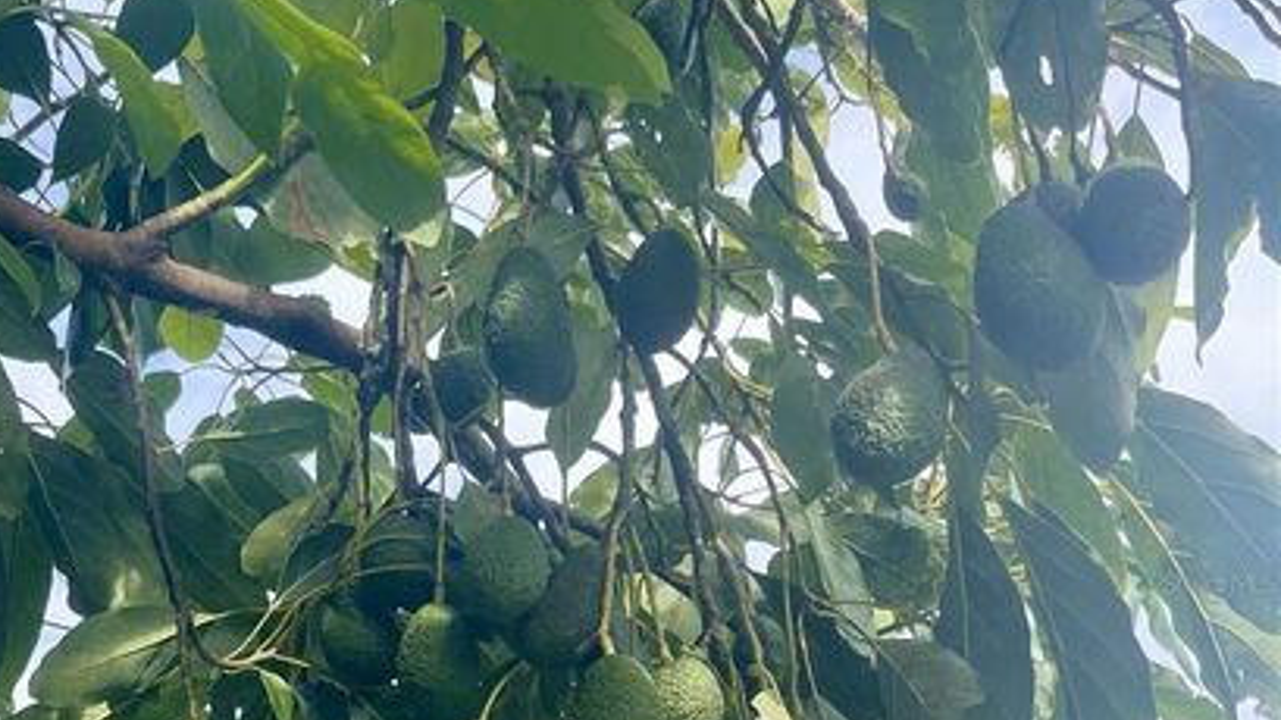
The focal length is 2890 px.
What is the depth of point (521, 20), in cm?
122.1
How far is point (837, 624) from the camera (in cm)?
171.3
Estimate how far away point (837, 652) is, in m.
1.710
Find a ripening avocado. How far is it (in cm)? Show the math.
Position in the image: (1035, 289)
Opposite edges: (1006, 208), (1066, 364)
Size in the image = sqrt((1066 - 1006)^2 + (364 - 208)^2) = 167 px
True size ≈ 8.5 cm
Depth = focal length * true size / size in the image = 2890 * 8.5 / 167 = 147.1 cm
